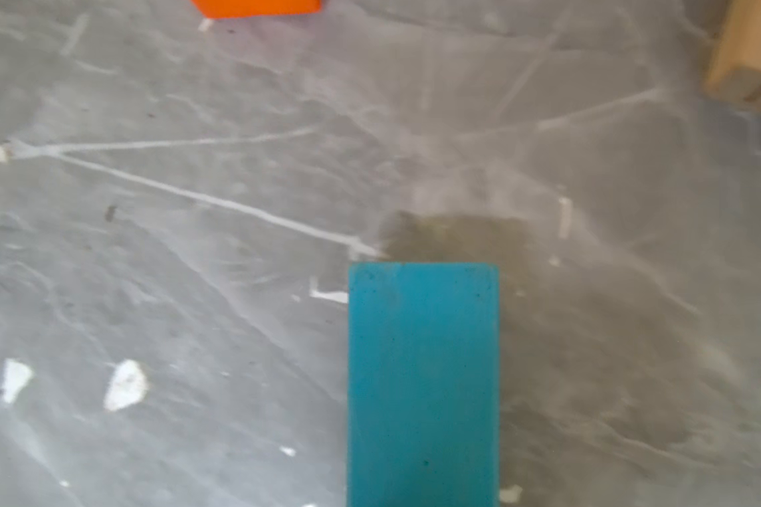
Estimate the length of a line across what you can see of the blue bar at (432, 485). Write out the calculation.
True size ~ 2.8 cm
Edge pixels: (347, 485), (498, 485)
Apparent size = 498 - 347 = 151 px
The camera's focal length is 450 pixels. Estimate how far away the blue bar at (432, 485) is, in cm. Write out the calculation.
Distance = focal length * true size / apparent size = 450 * 2.8 / 151 = 8.3 cm
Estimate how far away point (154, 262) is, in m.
0.113
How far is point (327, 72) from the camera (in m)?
0.110
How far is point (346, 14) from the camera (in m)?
0.109
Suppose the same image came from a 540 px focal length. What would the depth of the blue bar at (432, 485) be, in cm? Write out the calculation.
Distance = focal length * true size / apparent size = 540 * 2.8 / 151 = 10.0 cm
